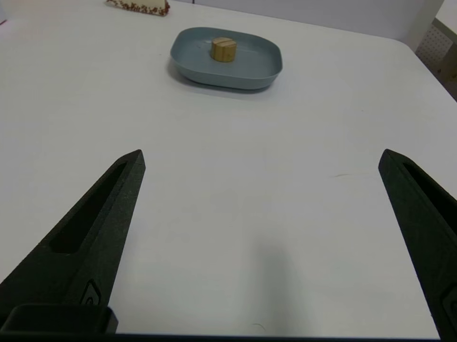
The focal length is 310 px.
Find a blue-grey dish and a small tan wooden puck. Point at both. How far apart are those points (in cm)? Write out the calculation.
Blue-grey dish: pixel (228, 77), depth ≈ 33.6 cm
Small tan wooden puck: pixel (222, 45), depth ≈ 38.8 cm
Offset in the image plane ≈ 5.7 cm
Depth offset = 38.8 - 33.6 = 5.2 cm
Straight-line distance = sqrt(offset in the image plane^2 + depth offset^2) = sqrt(5.7^2 + 5.2^2) = 7.7 cm
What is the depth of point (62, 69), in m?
0.339
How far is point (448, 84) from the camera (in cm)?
91.8
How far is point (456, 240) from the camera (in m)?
0.075
